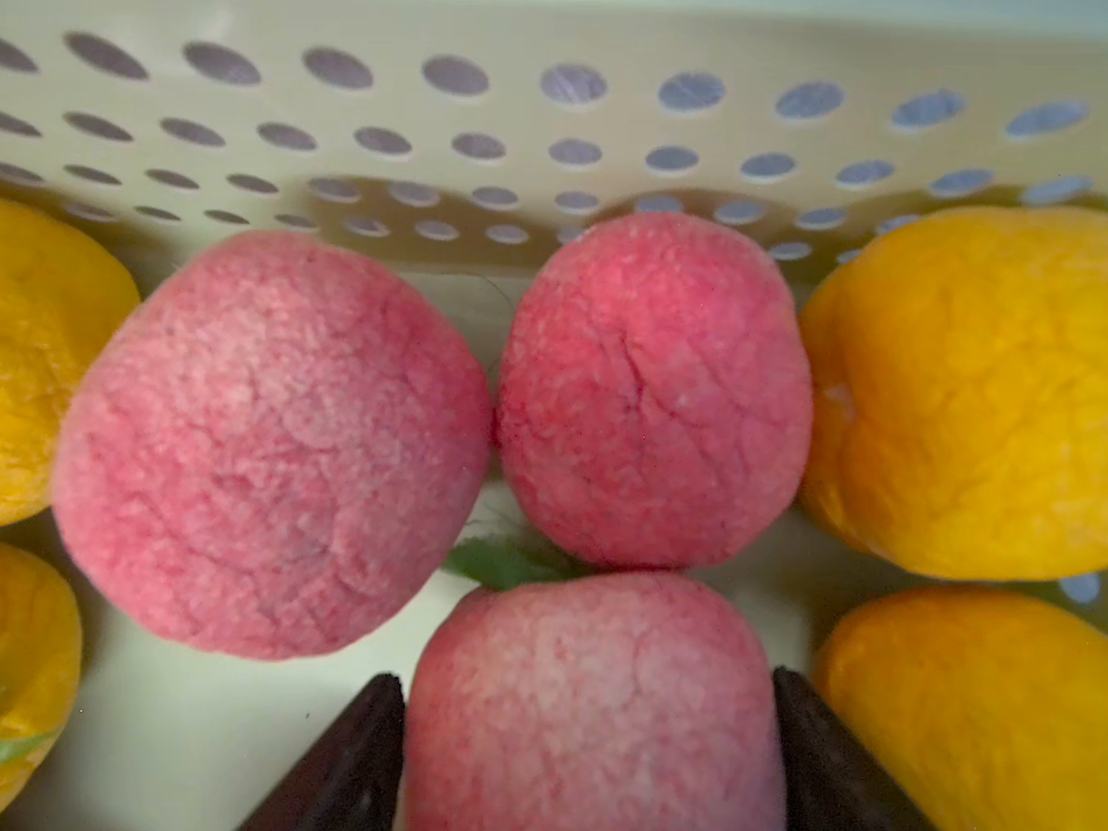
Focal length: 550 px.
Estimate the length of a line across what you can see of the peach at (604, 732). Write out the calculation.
Physical size ≈ 5.2 cm
Edge pixels: (406, 732), (777, 732)
Apparent size = 777 - 406 = 371 px
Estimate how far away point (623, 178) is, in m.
0.09
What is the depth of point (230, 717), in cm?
12.7
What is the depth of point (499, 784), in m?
0.07
